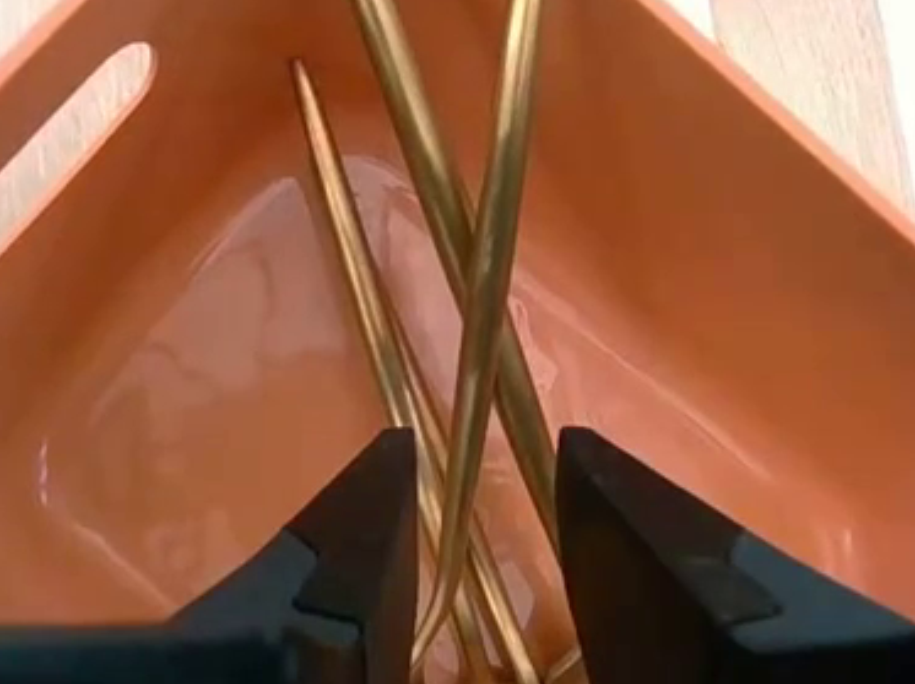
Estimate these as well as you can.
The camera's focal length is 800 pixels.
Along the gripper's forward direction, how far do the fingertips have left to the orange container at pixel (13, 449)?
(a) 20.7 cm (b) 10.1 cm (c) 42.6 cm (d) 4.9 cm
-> d
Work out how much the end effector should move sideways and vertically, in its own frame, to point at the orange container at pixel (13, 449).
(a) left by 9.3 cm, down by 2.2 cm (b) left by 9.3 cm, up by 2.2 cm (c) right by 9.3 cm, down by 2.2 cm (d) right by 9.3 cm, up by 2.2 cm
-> a
